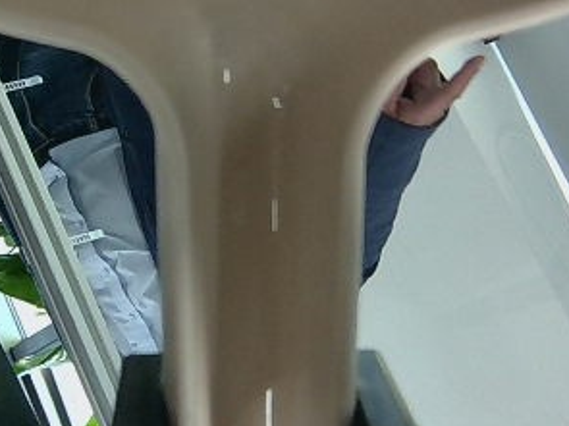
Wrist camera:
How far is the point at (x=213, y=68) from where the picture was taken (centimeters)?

13.4 cm or so.

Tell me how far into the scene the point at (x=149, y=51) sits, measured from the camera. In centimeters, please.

Close to 13.2 cm.

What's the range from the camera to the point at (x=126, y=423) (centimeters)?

Maybe 12.4 cm.

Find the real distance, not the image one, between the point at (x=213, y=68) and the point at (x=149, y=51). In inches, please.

~0.4 in

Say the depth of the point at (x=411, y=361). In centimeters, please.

Maybe 204.6 cm.

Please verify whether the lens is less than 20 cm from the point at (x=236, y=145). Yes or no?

Yes.

